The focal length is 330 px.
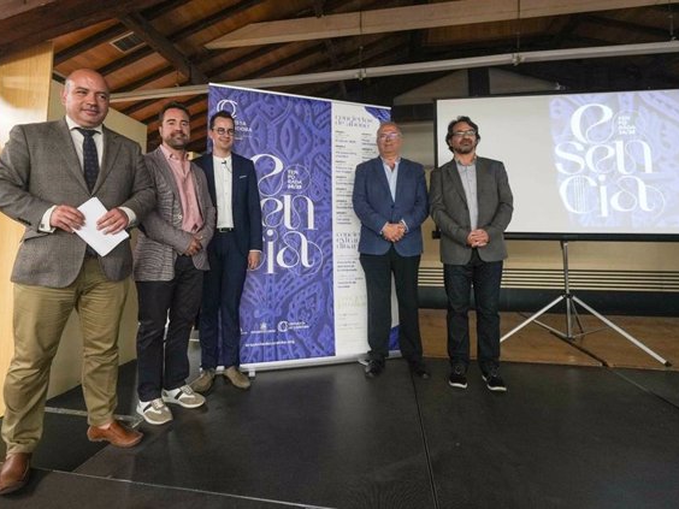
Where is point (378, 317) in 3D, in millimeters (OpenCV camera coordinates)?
(285, 463, 2482)

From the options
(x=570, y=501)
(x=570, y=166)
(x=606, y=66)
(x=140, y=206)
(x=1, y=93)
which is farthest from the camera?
(x=606, y=66)

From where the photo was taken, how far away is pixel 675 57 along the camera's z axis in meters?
4.59

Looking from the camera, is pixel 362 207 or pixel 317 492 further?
pixel 362 207

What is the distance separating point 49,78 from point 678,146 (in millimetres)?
4748

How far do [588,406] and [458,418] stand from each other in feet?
2.76

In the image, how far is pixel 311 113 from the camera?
270cm

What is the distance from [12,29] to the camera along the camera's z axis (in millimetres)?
1793

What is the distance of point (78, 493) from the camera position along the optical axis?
4.10 feet

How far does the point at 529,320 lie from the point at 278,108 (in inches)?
111

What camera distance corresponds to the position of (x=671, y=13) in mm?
3943

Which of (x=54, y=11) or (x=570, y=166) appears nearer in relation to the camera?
(x=54, y=11)

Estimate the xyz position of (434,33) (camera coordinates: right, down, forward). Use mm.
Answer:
(1508, -3566, 5418)

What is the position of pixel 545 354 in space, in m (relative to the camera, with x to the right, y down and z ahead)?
(1.78, 0.86, 2.95)

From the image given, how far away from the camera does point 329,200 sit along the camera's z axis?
2.72m

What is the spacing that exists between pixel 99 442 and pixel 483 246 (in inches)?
97.2

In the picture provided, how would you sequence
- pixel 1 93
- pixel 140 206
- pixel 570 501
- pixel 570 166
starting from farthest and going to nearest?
1. pixel 570 166
2. pixel 1 93
3. pixel 140 206
4. pixel 570 501

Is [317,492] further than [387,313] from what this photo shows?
No

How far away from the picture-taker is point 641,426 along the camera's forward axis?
1.82 meters

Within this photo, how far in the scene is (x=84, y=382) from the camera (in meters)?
1.53

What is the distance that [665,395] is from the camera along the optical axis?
2.21 metres

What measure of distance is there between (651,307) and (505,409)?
475 centimetres

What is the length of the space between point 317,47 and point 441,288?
174 inches
